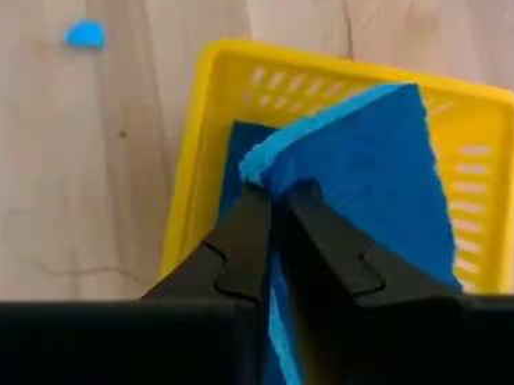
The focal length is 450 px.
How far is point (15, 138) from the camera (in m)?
0.197
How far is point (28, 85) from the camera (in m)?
0.198
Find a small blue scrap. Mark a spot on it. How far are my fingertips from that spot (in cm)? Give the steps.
Where the fingertips would meet: at (283, 208), depth: about 10.9 cm
Small blue scrap: at (85, 35), depth: about 19.9 cm
Forward = object depth - fingertip depth = 19.9 - 10.9 = 9.0 cm
Right of the fingertips: about -7.9 cm
Down from the fingertips: about -6.1 cm
Straight-line distance = sqrt(forward^2 + right^2 + down^2) = sqrt(9.0^2 + (-7.9)^2 + (-6.1)^2) = 13.4 cm
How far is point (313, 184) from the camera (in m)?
0.106
